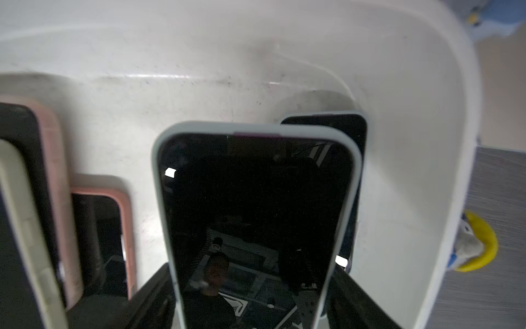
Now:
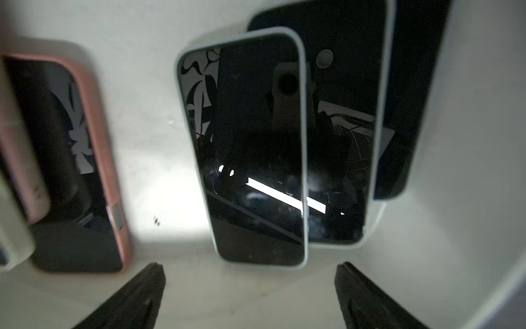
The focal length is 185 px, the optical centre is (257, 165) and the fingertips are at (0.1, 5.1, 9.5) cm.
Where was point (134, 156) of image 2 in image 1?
[151, 247]
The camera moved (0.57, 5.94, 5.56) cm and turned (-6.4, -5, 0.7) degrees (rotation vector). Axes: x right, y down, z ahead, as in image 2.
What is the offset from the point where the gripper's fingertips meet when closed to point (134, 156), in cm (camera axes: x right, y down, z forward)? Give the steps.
In image 1: (151, 247)
Lens distortion: small, but non-square pixels can throw off triangulation
Depth ≈ 13.2 cm
Right of the camera = (x - centre x) * depth / focal length = (134 - 257) * 13.2 / 185 = -8.8 cm
Down from the camera = (y - centre y) * depth / focal length = (156 - 165) * 13.2 / 185 = -0.6 cm
Offset = (right, down, depth) - fingertips = (-8.8, -0.6, 13.2) - (0.1, 5.1, 9.5) = (-8.9, -5.7, 3.7) cm
Would the fingertips close on that exact spot? no
